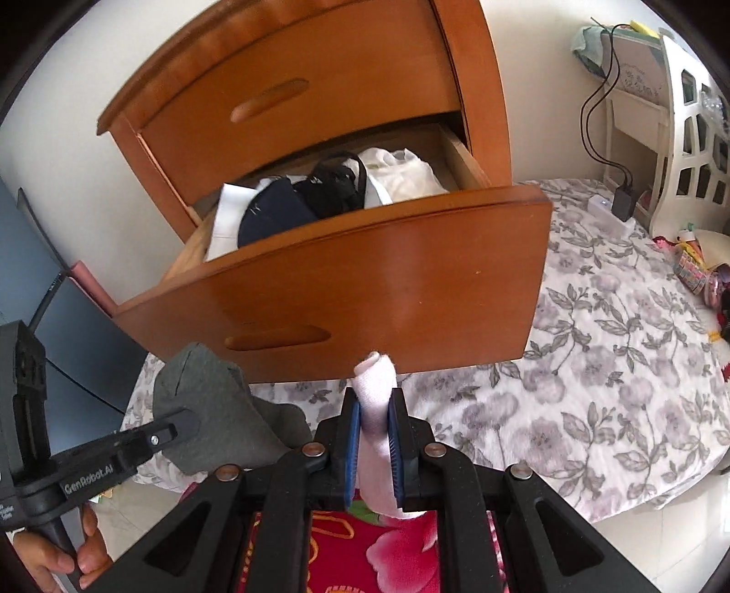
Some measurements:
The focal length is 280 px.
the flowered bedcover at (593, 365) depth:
28.1 cm
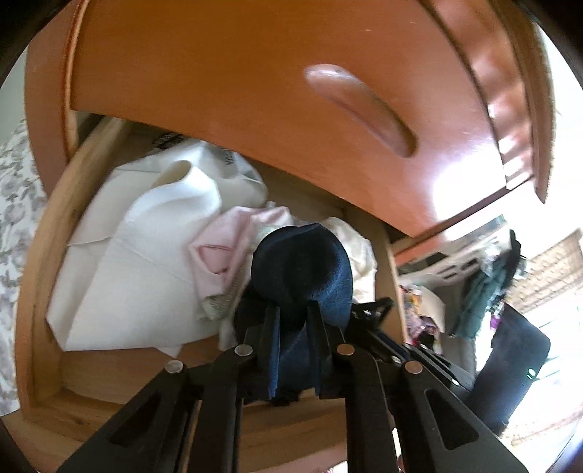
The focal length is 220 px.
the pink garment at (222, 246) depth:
15.3 cm
